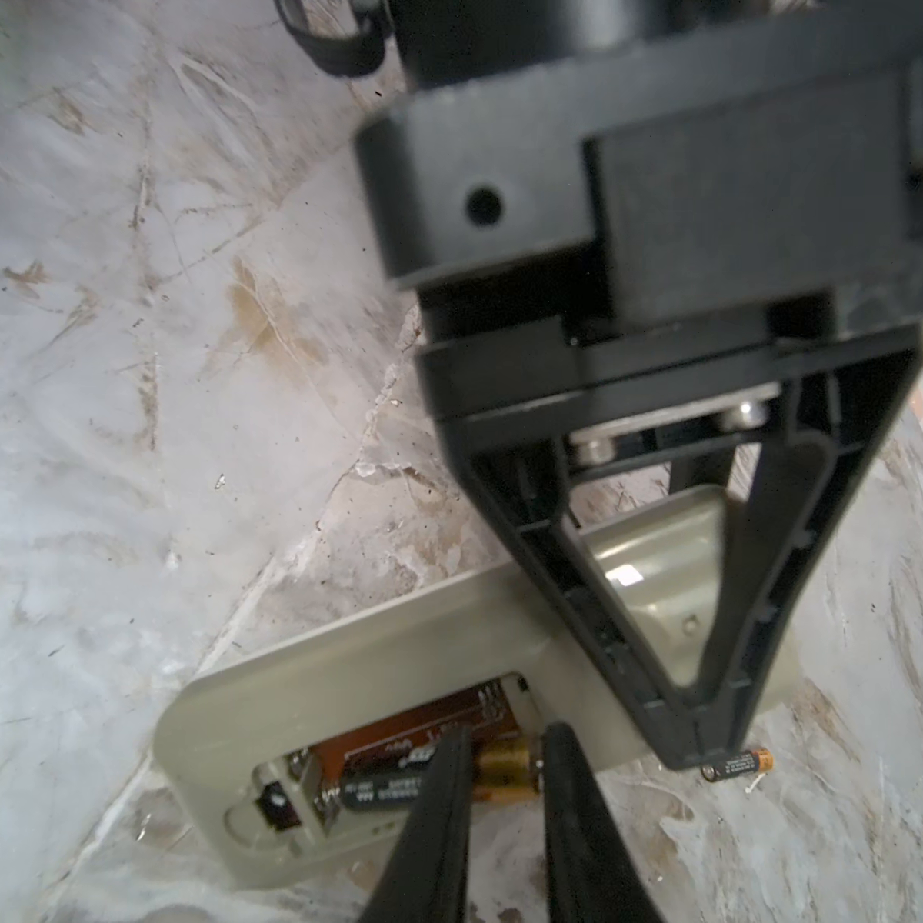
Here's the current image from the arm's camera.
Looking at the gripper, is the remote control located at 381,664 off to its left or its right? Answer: left
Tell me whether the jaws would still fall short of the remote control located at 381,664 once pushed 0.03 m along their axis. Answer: no
